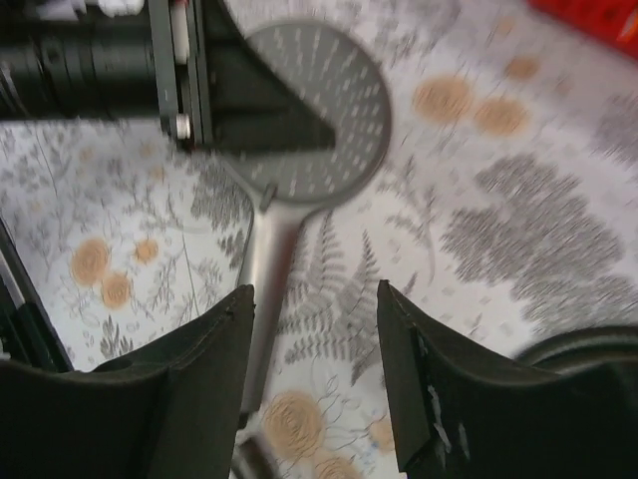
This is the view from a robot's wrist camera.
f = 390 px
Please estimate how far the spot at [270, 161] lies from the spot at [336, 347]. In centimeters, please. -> It comes to 12.3 cm.
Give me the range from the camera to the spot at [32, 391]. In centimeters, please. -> Depth: 3.8 cm.
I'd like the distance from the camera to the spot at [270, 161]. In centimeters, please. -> I'd say 24.0 cm.
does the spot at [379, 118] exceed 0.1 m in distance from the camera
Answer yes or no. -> Yes.
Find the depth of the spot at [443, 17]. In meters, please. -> The spot at [443, 17] sits about 0.290 m away.
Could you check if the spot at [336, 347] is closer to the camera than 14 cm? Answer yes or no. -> No.
